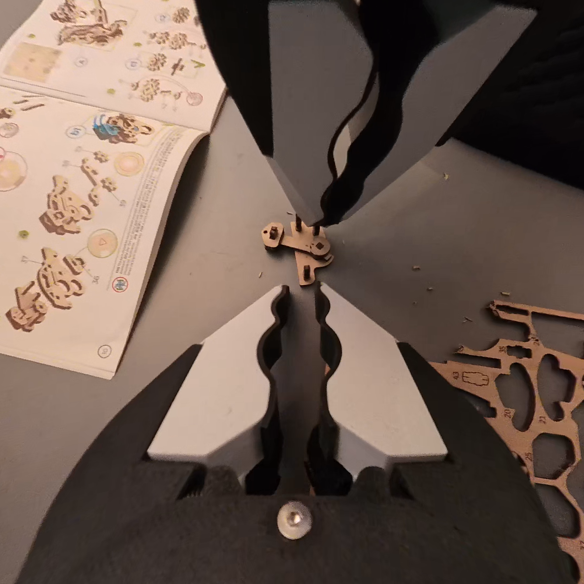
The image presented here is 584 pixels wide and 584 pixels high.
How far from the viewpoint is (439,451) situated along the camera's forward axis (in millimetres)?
60

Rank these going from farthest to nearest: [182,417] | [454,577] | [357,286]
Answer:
[357,286], [182,417], [454,577]

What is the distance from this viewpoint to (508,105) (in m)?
0.17

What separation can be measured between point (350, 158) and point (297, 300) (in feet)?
0.23

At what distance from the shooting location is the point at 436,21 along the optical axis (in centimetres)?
7.4

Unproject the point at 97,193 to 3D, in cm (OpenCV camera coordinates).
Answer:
(-9.9, -4.9, 16.2)

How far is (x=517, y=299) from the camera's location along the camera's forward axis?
15.6cm

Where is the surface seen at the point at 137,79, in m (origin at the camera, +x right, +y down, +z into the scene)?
(-0.096, -0.131, 0.202)

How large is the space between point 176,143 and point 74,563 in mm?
178

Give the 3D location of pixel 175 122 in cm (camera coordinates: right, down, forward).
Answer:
(-6.9, -10.1, 19.1)

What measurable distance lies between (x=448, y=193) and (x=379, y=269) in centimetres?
6.7

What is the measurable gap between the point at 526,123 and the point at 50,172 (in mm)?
262

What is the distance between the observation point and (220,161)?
0.18 m

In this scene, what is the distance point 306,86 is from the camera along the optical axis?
0.08m

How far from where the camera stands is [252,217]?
17.2cm

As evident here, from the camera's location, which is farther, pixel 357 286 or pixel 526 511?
pixel 357 286

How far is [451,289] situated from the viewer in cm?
15.7

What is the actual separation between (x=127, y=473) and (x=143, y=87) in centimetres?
22.3

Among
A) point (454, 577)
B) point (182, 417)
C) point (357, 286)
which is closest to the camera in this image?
point (454, 577)

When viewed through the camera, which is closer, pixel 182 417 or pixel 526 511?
pixel 526 511

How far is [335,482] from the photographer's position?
125mm

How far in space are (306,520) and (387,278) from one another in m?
0.13
